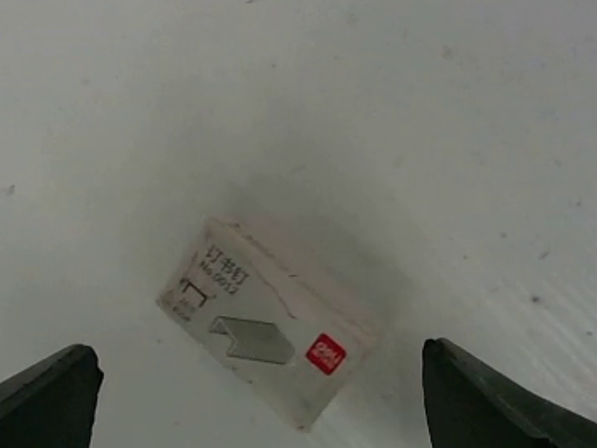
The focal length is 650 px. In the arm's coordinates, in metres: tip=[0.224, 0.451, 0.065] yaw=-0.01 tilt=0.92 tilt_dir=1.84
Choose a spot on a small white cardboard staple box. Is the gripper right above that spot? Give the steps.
Small white cardboard staple box: pixel (263, 320)
Spot straight below the gripper: (284, 346)
Gap right in the picture ≈ -0.005 m
Gap up in the picture ≈ 0.007 m
Picture right, in the arm's axes = (cos(yaw), sin(yaw)) = (cos(-0.01), sin(-0.01)) = (1.000, -0.010)
Picture up, in the arm's axes = (-sin(yaw), cos(yaw)) = (0.010, 1.000)
Move = gap right × picture right + gap up × picture up = -0.005 × (1.000, -0.010) + 0.007 × (0.010, 1.000) = (-0.005, 0.007) m
Goal = tip + move = (0.224, 0.451) + (-0.005, 0.007) = (0.219, 0.458) m
Distance to move = √((-0.005)² + 0.007²) = 0.009 m
Lined up (within 0.02 m)? 0.009 < 0.02, so yes
